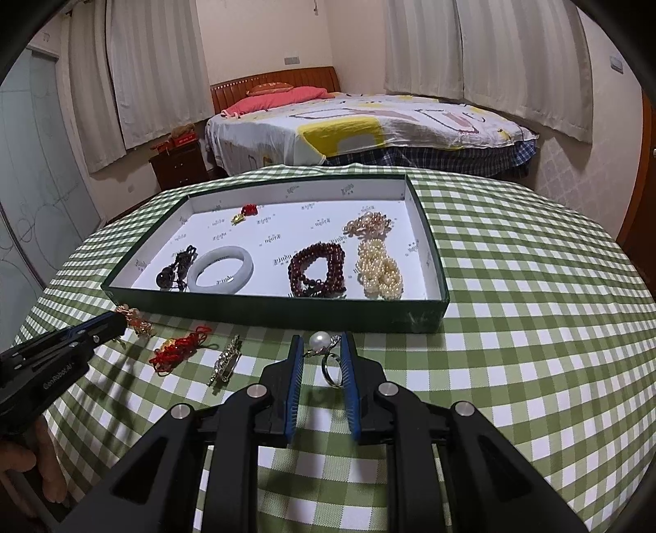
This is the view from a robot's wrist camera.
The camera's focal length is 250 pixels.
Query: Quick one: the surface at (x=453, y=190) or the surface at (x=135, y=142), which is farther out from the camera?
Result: the surface at (x=135, y=142)
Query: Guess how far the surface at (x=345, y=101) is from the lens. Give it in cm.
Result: 122.4 cm
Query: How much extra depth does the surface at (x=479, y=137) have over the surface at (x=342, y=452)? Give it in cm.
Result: 60.7 cm
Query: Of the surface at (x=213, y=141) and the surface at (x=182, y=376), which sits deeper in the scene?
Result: the surface at (x=213, y=141)
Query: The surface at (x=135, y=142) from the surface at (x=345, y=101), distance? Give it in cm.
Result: 187.0 cm
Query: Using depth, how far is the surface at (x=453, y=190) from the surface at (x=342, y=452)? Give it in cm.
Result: 35.0 cm
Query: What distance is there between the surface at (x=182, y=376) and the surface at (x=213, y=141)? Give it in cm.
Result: 204.4 cm
